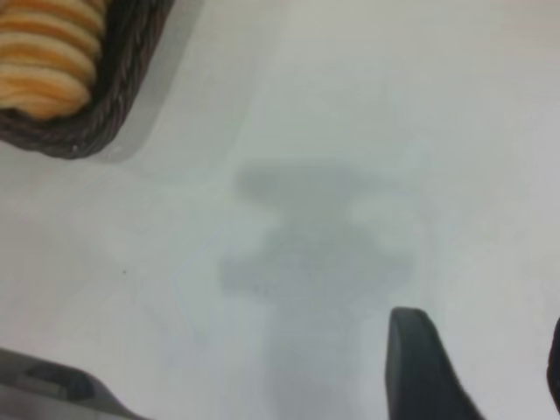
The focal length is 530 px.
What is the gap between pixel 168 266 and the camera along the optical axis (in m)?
0.43

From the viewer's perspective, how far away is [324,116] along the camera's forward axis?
433 mm

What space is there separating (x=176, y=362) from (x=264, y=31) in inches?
10.84

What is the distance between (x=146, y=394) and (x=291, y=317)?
0.13 m

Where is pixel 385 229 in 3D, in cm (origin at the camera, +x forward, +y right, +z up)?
(44.5, 9.2, -1.3)

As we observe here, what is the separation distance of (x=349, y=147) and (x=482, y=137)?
0.11 m

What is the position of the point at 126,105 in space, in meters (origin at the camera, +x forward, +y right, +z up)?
(0.329, -0.092, 0.067)

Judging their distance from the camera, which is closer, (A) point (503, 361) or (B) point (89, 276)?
(B) point (89, 276)

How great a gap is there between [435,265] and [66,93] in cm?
31.3

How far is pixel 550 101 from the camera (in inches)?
17.69

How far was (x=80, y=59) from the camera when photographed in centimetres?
32.9

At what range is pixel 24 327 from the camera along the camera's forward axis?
423 mm

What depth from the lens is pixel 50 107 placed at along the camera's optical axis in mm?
325

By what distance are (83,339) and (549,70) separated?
0.44 meters

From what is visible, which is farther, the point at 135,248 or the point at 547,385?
the point at 547,385

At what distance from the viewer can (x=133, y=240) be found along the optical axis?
0.43 meters

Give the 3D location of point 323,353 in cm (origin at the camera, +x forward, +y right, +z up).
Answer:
(44.7, 4.0, -11.7)

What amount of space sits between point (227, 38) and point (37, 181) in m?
0.19

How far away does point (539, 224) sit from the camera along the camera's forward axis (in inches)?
18.01

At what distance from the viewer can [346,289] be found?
1.462 feet
